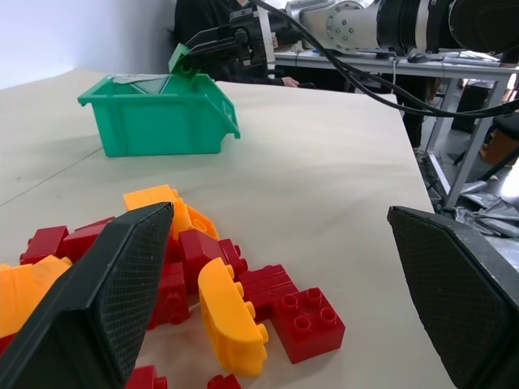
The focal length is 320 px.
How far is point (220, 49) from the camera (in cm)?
38.1
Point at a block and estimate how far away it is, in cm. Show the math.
Location: (309, 327)
Opposite edges: (294, 294), (322, 353)
Span in pixels = sqrt((322 - 294)^2 + (353 - 294)^2) = 65 px
True span: about 3.5 cm
Depth = focal length * true span / span in pixels = 320 * 3.5 / 65 = 17.2 cm
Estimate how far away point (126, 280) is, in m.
0.067
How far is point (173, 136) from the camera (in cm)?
38.3
